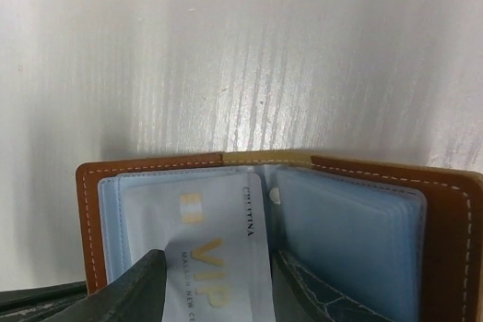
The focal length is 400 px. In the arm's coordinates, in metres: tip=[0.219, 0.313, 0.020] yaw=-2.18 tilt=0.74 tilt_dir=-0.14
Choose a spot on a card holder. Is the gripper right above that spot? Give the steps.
Card holder: at (444, 239)
Where the gripper would land: (216, 256)
Offset right in the image ~ 0.071 m
Offset up in the image ~ 0.020 m
Image right, in the arm's axes = (cos(yaw), sin(yaw)) = (cos(-2.18), sin(-2.18)) = (-0.572, -0.820)
Image up, in the arm's axes = (-sin(yaw), cos(yaw)) = (0.820, -0.572)
Move = offset right * image right + offset up * image up = 0.071 * (-0.572, -0.820) + 0.020 * (0.820, -0.572) = (-0.024, -0.070) m
New position = tip + move = (0.219, 0.313) + (-0.024, -0.070) = (0.195, 0.243) m
Length of the move = sqrt((-0.024)**2 + (-0.070)**2) = 0.074 m
Lined up (within 0.02 m)? 0.074 >= 0.02, so no
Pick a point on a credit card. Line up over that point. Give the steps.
Credit card: at (217, 312)
Where the gripper would land: (216, 256)
Offset right in the image ~ 0.001 m
Offset up in the image ~ -0.021 m
Image right, in the arm's axes = (cos(yaw), sin(yaw)) = (cos(-2.18), sin(-2.18)) = (-0.572, -0.820)
Image up, in the arm's axes = (-sin(yaw), cos(yaw)) = (0.820, -0.572)
Move = offset right * image right + offset up * image up = 0.001 * (-0.572, -0.820) + (-0.021) * (0.820, -0.572) = (-0.018, 0.011) m
New position = tip + move = (0.219, 0.313) + (-0.018, 0.011) = (0.201, 0.324) m
Length of the move = sqrt((-0.018)**2 + 0.011**2) = 0.021 m
Lined up before moving (within 0.02 m)? 0.021 >= 0.02, so no
